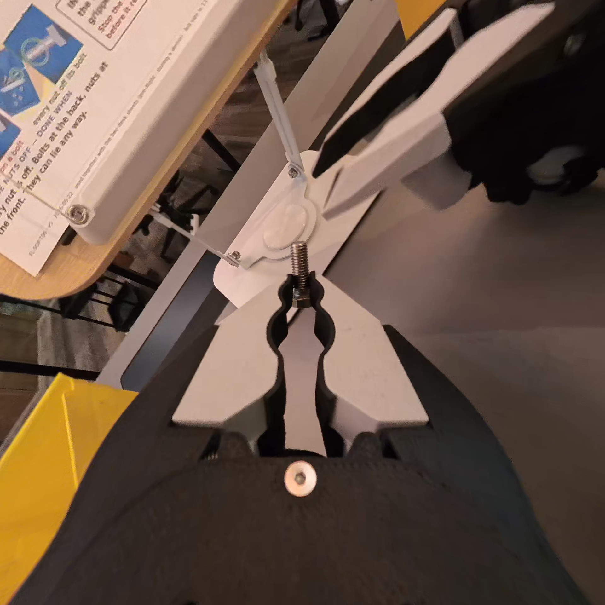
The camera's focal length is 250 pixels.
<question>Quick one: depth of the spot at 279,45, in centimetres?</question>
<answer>About 234.9 centimetres</answer>
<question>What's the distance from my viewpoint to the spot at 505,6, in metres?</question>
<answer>About 0.109 metres</answer>
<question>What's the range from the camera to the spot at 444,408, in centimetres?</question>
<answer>About 6.6 centimetres</answer>
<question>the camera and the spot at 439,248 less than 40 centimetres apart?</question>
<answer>Yes</answer>
